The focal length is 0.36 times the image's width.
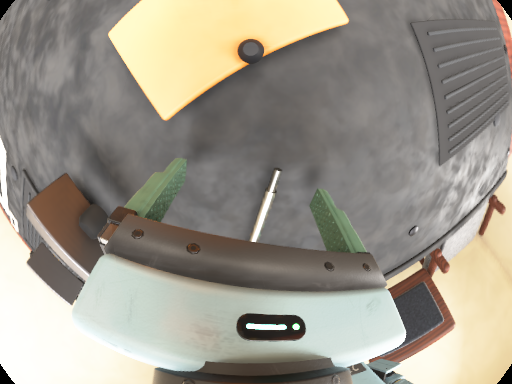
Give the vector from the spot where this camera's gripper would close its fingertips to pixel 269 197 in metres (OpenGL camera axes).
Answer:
(0.015, -0.011, -0.004)

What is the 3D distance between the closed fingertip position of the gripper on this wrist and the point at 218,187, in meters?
0.04

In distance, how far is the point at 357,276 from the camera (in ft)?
0.20

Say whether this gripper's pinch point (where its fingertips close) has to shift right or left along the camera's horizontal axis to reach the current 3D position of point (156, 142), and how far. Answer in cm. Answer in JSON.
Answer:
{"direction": "left", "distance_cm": 8.8}

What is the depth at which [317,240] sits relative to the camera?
21.5cm

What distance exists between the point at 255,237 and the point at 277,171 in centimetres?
7.3

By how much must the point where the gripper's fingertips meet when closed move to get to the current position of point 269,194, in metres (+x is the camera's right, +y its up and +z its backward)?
(0.014, -0.009, -0.002)

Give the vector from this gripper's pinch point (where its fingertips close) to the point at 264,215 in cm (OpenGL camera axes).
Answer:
(1.1, -2.8, -1.4)

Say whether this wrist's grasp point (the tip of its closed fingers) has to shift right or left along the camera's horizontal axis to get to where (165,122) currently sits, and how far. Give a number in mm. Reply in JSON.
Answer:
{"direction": "left", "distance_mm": 76}

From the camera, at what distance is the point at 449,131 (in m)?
0.13

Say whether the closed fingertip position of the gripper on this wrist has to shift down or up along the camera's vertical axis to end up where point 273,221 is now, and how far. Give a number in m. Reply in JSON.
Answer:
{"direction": "down", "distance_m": 0.038}

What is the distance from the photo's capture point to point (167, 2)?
7.5 cm

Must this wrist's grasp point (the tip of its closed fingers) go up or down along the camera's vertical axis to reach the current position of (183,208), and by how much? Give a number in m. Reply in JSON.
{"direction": "down", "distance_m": 0.024}

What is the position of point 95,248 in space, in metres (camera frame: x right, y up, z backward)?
(-0.150, -0.053, -0.122)

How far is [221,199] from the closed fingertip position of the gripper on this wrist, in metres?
0.04

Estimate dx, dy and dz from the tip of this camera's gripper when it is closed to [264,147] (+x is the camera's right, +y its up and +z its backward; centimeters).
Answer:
(1.0, 3.1, -0.3)

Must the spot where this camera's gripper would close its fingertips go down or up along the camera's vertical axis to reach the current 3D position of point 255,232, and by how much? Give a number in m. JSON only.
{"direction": "down", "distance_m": 0.046}

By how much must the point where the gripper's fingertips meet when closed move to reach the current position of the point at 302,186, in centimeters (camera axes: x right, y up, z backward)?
(4.8, -0.1, -2.3)
